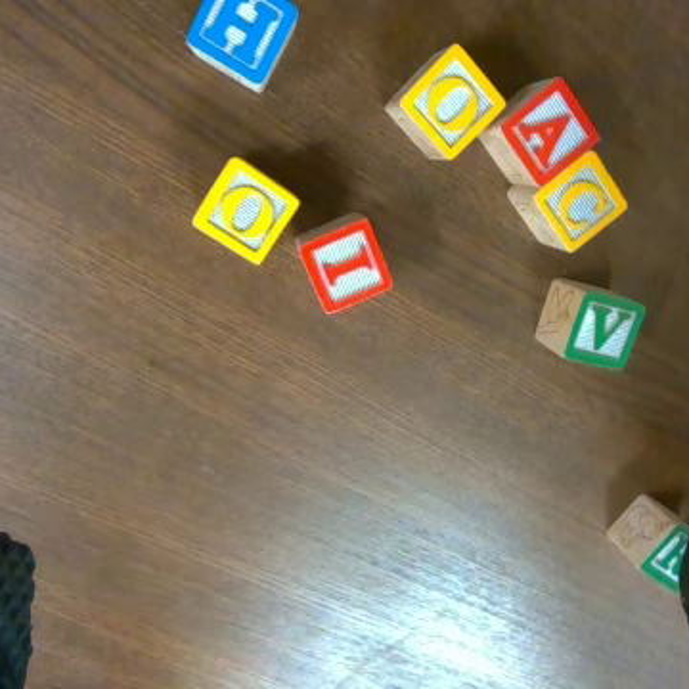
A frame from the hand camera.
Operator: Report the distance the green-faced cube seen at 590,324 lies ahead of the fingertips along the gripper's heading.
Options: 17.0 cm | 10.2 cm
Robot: 17.0 cm
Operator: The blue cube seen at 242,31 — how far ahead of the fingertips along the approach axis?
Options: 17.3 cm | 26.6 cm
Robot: 17.3 cm
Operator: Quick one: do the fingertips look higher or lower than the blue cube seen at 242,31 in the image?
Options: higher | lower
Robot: lower
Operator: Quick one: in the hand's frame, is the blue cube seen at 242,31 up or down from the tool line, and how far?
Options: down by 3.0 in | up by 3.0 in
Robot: up by 3.0 in
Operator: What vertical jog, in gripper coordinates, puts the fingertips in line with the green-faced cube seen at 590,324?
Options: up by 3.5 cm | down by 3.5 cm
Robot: down by 3.5 cm
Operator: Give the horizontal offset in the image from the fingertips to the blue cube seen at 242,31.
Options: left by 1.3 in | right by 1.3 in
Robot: left by 1.3 in
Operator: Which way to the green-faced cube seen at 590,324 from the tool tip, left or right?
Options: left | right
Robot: right
